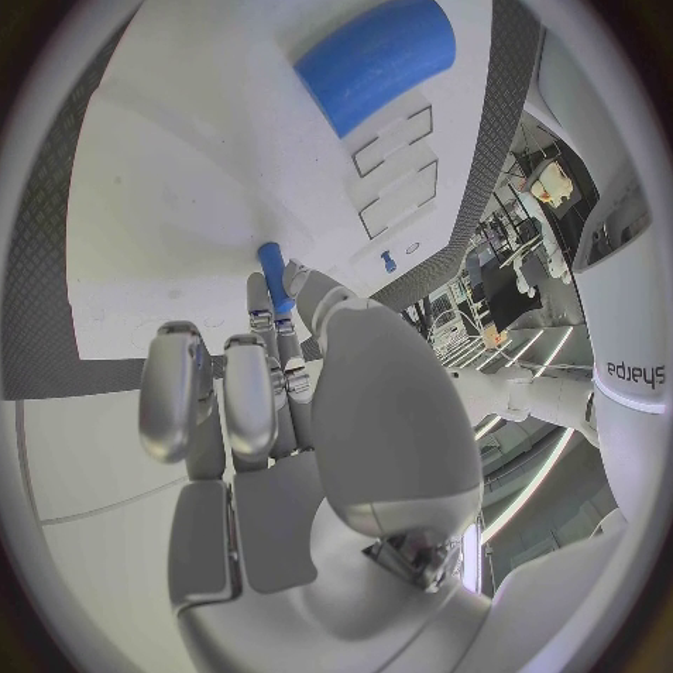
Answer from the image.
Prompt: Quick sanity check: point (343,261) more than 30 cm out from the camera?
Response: No.

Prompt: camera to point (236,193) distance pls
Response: 8.6 cm.

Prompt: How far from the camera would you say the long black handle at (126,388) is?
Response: No long black handle in view, so I can't say.

